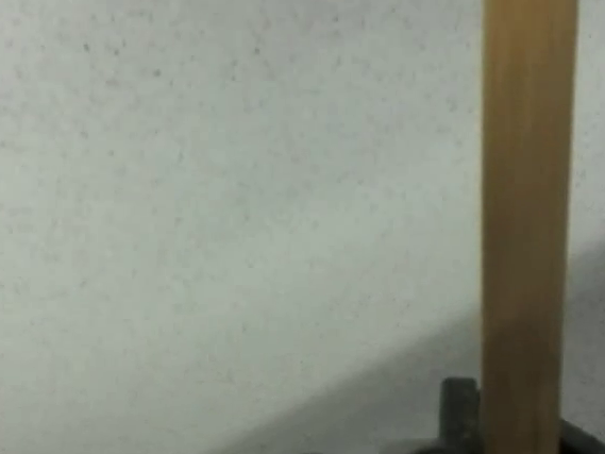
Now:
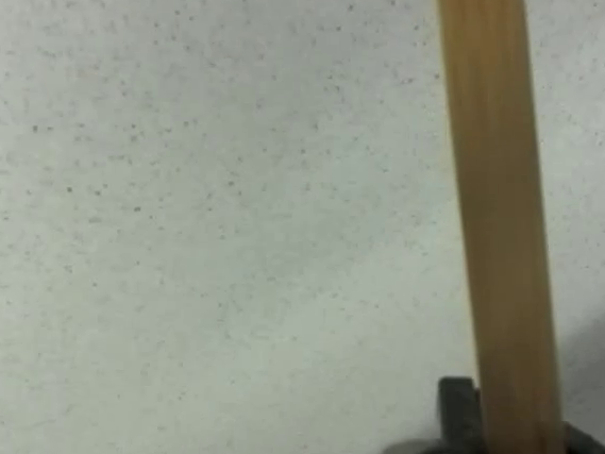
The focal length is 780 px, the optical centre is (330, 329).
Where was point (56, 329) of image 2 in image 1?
[72, 197]
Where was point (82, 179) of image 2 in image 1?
[99, 36]
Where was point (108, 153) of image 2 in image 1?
[128, 9]
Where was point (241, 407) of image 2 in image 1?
[259, 292]
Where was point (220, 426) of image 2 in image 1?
[237, 310]
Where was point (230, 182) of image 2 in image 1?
[256, 49]
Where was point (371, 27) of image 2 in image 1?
out of view
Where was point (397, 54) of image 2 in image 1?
out of view
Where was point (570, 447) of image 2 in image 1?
on the gripper
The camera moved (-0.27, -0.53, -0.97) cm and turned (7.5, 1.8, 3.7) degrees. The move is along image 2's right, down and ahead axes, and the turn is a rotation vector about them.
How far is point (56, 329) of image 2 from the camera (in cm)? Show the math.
Same point in image 1: (72, 197)
Lens distortion: small
Corrected for the turn = (72, 197) rotated by (-7.5, -1.8, -3.7) degrees = (43, 317)
Parallax in x = 43 - 56 = -13 px
Pixels from centre = 43 - 330 = -287 px
Depth = (focal length * move right - pixels from centre * move ahead) / parallax = (780 * (-0.27) - (-287) * (-0.97)) / (-13) = (-210.6 - 278.39) / (-13) = -488.99 / (-13) = 37.6 cm
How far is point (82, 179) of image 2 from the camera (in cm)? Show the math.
Same point in image 1: (99, 36)
Lens distortion: small
Corrected for the turn = (99, 36) rotated by (-7.5, -1.8, -3.7) degrees = (67, 161)
Parallax in y = 161 - 179 = -18 px
Pixels from centre = 161 - 329 = -168 px
Depth = (focal length * move down - pixels from centre * move ahead) / parallax = (780 * (-0.53) - (-168) * (-0.97)) / (-18) = (-413.4 - 162.96) / (-18) = -576.36 / (-18) = 32.0 cm
